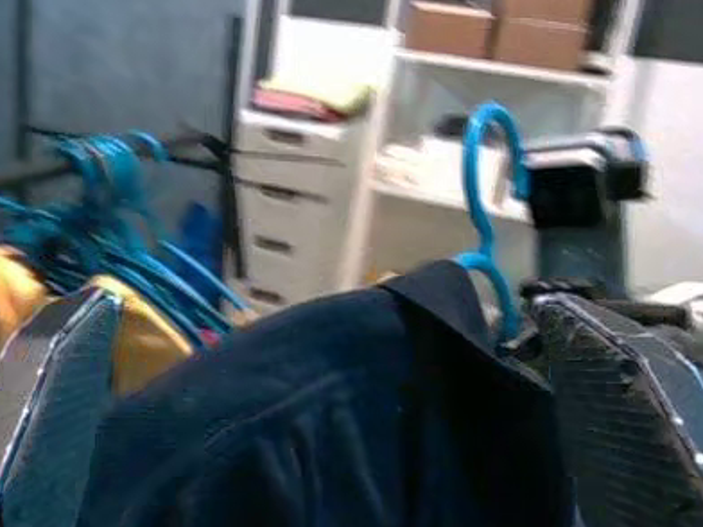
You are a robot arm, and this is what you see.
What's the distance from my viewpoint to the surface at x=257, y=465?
Approximately 0.212 meters.
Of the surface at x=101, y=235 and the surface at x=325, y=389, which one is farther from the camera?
The surface at x=101, y=235.
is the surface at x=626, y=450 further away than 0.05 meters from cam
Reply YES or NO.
YES.
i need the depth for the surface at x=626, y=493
Approximately 0.088 meters.
